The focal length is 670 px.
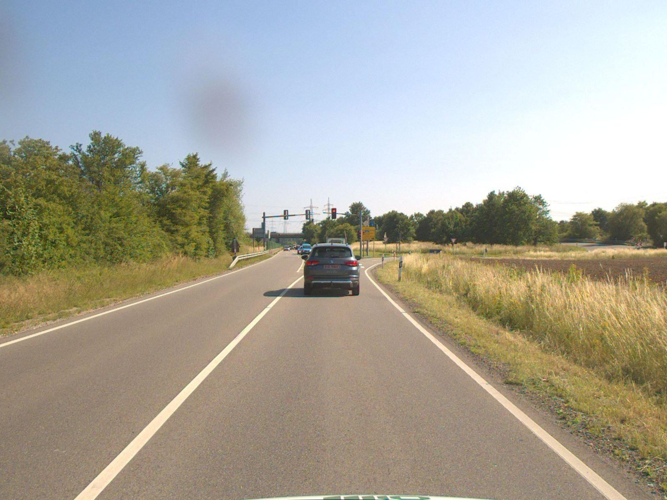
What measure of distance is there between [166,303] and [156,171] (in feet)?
95.8

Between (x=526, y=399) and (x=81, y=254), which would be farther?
(x=81, y=254)

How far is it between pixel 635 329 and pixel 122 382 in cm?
717

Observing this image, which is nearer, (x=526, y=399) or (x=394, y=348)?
(x=526, y=399)

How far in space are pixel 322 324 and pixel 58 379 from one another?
641cm

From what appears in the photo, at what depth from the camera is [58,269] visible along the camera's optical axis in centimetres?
2241

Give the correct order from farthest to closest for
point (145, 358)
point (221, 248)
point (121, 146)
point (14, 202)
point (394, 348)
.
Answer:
point (221, 248) → point (121, 146) → point (14, 202) → point (394, 348) → point (145, 358)

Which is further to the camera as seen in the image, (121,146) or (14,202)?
(121,146)

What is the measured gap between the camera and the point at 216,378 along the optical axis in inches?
308

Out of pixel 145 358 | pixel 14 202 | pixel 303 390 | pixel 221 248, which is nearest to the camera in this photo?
pixel 303 390

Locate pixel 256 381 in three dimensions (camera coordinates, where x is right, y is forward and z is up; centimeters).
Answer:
(-88, 770, -142)

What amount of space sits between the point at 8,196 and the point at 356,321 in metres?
11.6

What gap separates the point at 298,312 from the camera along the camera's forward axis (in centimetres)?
1575

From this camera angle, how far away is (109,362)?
8.85 meters

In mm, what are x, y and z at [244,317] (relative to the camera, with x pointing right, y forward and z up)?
(-1907, 14552, -1384)

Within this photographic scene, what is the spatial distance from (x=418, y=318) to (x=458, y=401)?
7751 millimetres

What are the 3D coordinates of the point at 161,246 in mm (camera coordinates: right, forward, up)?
(-8824, 34718, 158)

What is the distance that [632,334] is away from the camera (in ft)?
31.1

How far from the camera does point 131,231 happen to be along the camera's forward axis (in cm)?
2946

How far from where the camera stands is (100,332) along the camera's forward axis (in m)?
11.9

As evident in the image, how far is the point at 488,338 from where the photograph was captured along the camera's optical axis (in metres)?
11.4

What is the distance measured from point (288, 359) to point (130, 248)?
2065 centimetres

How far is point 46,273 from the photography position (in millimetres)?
21310
